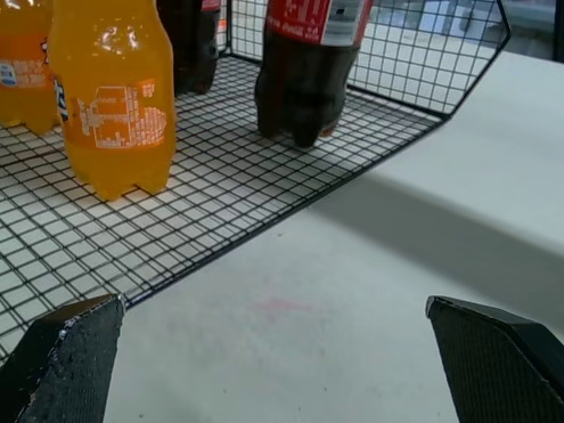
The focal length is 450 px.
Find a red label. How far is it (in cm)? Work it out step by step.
Location: (313, 22)
Opposite edges: (267, 23), (366, 23)
Span in pixels = 366 - 267 = 99 px
Physical span ~ 6.2 cm
Depth = focal length * physical span / span in pixels = 450 * 6.2 / 99 = 28.2 cm
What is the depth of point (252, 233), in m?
0.249
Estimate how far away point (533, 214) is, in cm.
27.5
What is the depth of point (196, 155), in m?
0.321
